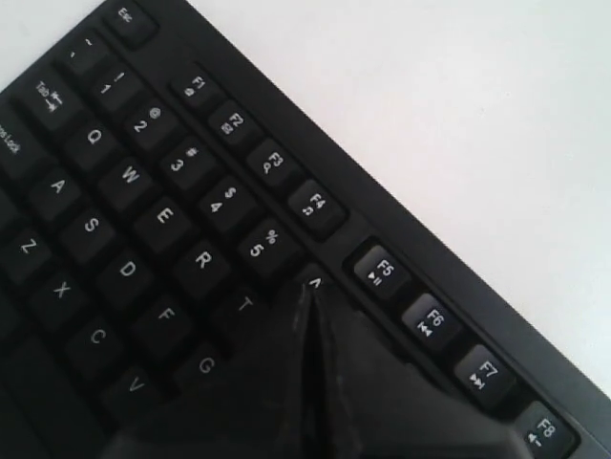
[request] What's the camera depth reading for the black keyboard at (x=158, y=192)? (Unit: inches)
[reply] 5.9
